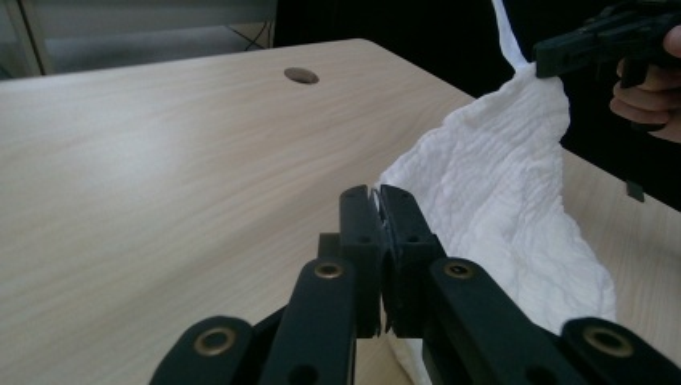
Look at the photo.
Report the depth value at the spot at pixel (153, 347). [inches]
Its depth is about 7.5 inches.
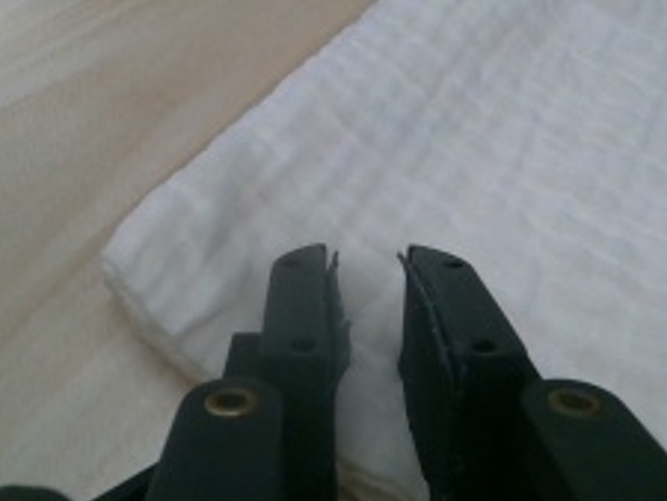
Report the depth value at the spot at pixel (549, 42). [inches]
Its depth is about 6.6 inches.
